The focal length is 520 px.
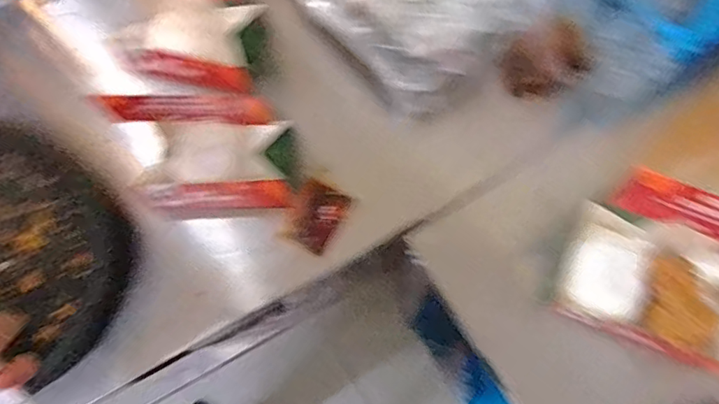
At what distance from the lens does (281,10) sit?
692 mm

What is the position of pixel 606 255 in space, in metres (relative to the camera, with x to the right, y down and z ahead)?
(0.243, 0.052, 0.487)

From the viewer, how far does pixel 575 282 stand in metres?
0.495

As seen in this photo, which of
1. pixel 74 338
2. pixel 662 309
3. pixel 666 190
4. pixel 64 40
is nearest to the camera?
pixel 666 190

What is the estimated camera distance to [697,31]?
1.981 feet

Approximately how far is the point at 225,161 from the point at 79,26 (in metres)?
0.319

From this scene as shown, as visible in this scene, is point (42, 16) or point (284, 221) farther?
point (42, 16)

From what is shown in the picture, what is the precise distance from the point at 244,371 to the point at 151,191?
0.810m

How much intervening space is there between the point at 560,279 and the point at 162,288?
46.3 cm

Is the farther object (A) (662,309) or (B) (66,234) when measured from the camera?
(B) (66,234)

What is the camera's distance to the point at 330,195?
25.14 inches

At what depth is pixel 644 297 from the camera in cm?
47.7

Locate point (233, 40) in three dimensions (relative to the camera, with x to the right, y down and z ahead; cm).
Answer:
(-16.2, -20.9, 70.2)

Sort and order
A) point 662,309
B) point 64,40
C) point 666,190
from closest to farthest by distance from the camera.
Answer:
point 666,190
point 662,309
point 64,40

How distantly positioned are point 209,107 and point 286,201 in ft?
0.474

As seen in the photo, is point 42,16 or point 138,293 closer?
point 138,293

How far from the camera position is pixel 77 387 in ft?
1.987

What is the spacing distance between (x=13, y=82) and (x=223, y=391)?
33.00 inches

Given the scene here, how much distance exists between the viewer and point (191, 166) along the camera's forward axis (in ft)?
2.159

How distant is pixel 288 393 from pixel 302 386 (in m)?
0.041

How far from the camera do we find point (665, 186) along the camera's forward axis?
40.7 centimetres

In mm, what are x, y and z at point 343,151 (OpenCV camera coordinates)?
(-23, -77, 812)

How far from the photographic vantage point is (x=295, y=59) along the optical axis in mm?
743
